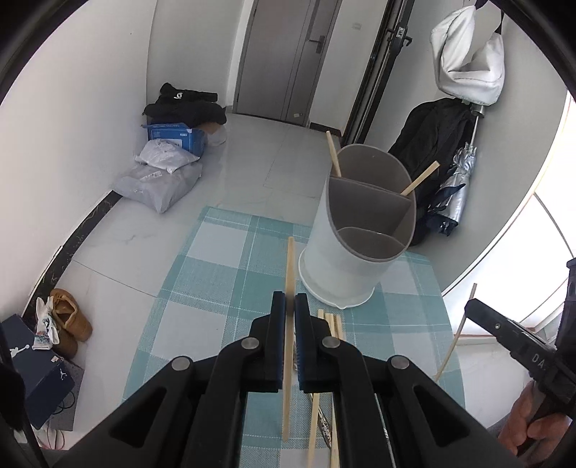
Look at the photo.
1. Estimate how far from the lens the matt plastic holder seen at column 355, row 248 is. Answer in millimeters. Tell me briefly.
Close to 217 mm.
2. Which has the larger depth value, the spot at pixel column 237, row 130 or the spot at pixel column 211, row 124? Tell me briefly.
The spot at pixel column 237, row 130, I'd say.
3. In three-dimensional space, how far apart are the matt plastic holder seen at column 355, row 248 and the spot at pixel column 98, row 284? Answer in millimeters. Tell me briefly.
866 mm
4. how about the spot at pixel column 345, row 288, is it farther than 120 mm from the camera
yes
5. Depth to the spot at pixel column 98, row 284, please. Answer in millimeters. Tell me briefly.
About 592 mm.
